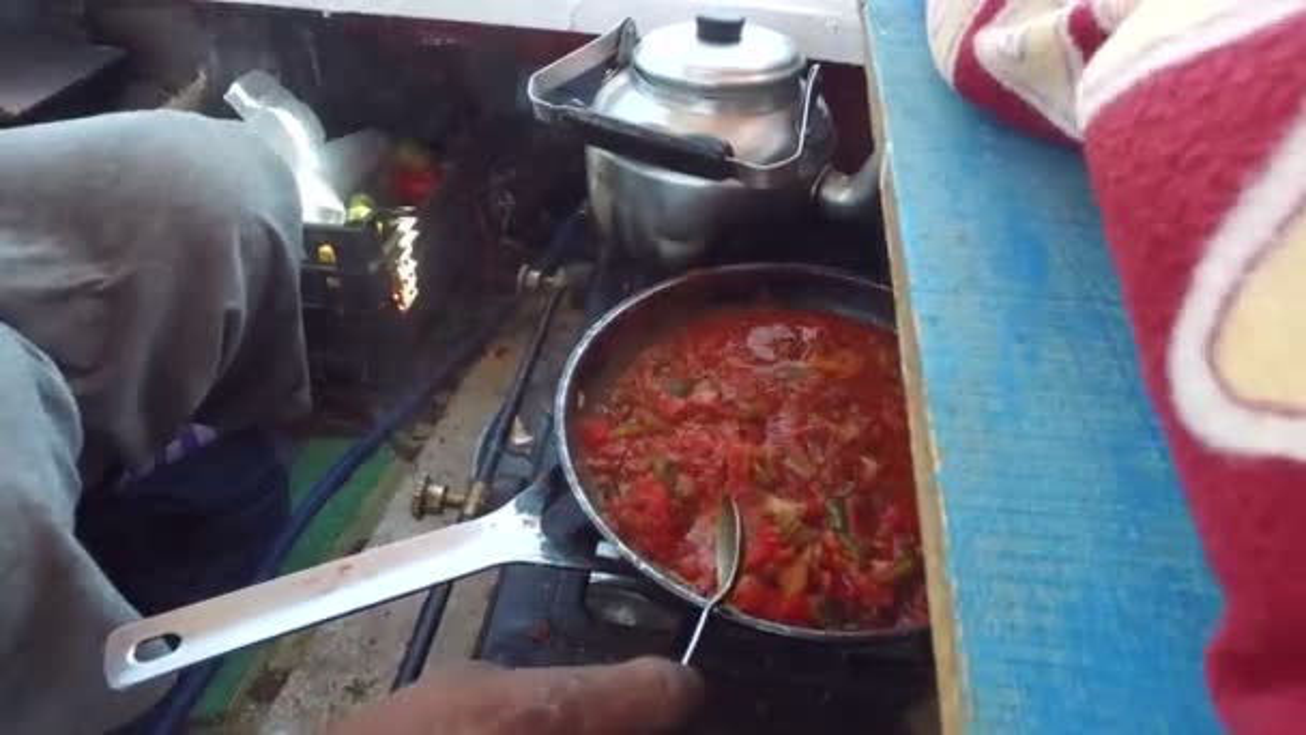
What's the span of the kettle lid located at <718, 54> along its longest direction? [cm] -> Maybe 11 centimeters.
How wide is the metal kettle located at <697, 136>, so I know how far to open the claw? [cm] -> It measures about 17 centimeters.
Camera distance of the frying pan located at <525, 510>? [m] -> Somewhere near 0.88 meters.
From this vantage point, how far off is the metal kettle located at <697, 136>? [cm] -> 98 centimeters or so.
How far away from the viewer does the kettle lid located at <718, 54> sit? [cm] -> About 101 centimeters.
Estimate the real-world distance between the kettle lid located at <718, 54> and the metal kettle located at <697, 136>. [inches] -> 3 inches
